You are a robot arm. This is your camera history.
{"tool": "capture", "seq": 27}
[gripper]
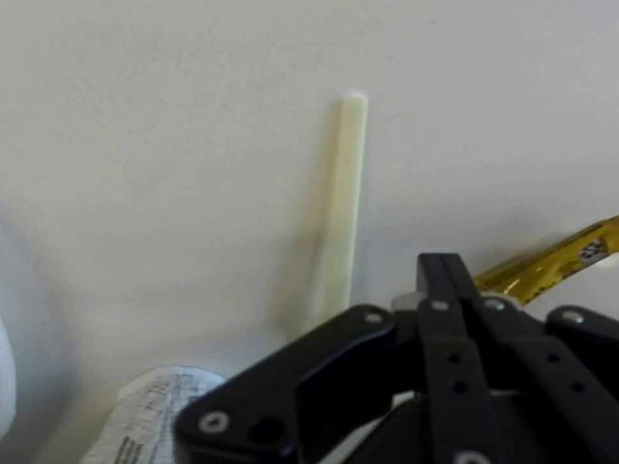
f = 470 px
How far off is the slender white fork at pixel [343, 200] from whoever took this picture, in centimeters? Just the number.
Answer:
19.3
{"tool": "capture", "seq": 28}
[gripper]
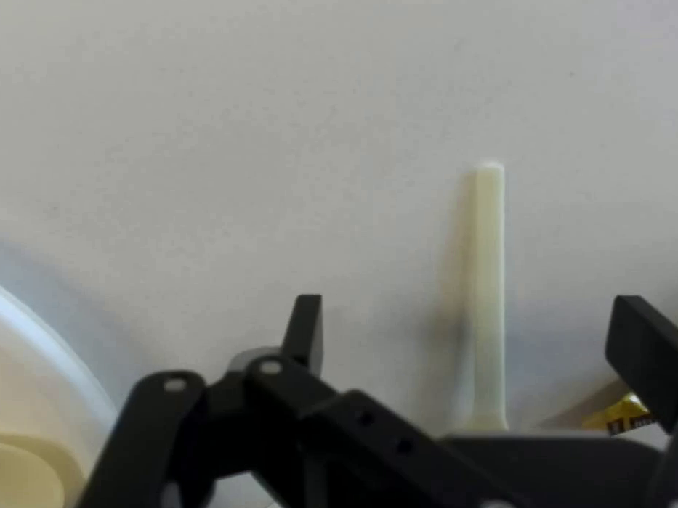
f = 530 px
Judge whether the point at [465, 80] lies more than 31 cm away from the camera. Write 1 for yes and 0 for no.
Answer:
0
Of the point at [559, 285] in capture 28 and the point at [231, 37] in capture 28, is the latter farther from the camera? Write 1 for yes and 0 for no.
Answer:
0
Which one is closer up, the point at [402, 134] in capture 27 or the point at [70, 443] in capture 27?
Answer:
point at [402, 134] in capture 27
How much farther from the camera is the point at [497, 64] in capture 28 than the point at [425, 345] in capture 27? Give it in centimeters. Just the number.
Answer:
6.4
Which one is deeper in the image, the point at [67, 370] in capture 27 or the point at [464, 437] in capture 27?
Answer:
point at [67, 370] in capture 27
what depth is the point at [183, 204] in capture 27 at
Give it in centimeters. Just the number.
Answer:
19.1
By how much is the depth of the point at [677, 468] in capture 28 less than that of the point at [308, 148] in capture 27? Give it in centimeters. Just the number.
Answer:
10.9
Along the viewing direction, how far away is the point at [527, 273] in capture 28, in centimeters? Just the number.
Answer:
18.8
